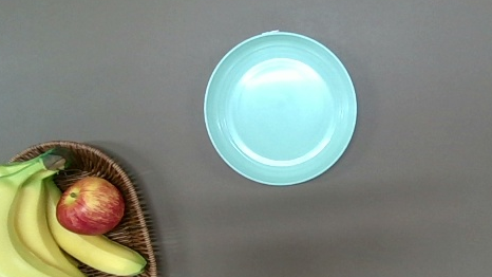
Input: Find the true width of the plate near (281, 107). (Unit: cm) No need to be exact. Spell it out.
Output: twenty centimetres
